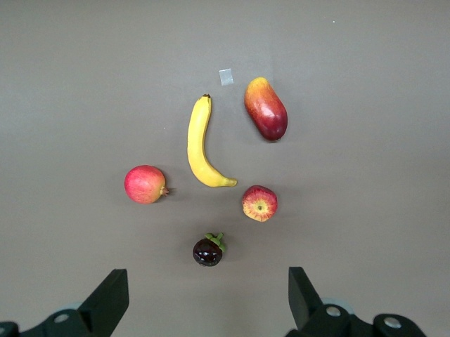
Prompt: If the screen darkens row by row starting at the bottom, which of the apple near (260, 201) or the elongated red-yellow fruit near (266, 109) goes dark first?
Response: the apple

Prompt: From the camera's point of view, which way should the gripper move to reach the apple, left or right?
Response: right

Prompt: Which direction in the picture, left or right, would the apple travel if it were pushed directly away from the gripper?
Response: right

